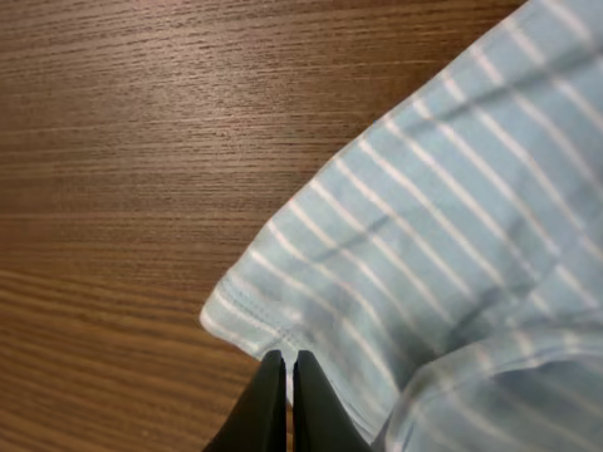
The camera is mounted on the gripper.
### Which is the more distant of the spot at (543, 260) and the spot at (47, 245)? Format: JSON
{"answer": "spot at (47, 245)"}

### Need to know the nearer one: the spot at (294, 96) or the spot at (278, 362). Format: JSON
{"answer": "spot at (278, 362)"}

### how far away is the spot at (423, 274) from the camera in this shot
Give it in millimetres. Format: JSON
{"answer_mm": 133}

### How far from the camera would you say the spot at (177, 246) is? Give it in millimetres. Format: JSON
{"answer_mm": 161}

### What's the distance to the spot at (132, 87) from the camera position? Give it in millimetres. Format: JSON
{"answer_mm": 153}

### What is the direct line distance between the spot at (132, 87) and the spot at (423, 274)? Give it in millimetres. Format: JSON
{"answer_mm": 126}

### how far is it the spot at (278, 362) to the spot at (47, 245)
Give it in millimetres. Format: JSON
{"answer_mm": 144}

